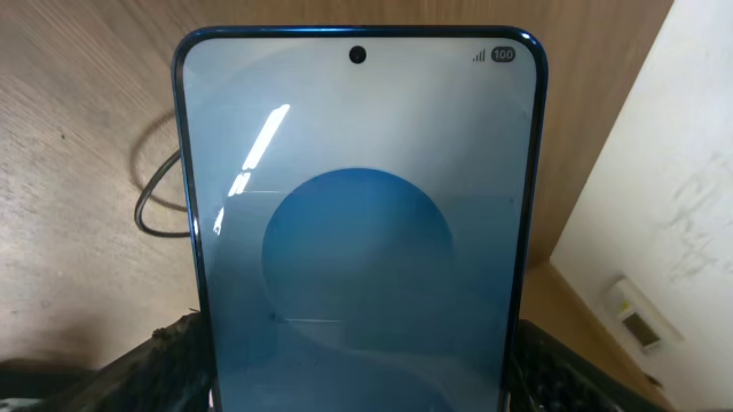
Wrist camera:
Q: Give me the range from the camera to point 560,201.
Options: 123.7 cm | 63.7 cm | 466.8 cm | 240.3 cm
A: 63.7 cm
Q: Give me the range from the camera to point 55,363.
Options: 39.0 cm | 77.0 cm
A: 39.0 cm
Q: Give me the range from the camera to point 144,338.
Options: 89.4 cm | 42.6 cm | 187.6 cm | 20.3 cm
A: 42.6 cm
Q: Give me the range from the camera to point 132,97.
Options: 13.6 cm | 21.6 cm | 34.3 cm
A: 21.6 cm
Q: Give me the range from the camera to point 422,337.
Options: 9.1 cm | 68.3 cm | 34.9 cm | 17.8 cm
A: 9.1 cm
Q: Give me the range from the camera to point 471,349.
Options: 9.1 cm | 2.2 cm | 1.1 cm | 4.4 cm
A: 9.1 cm
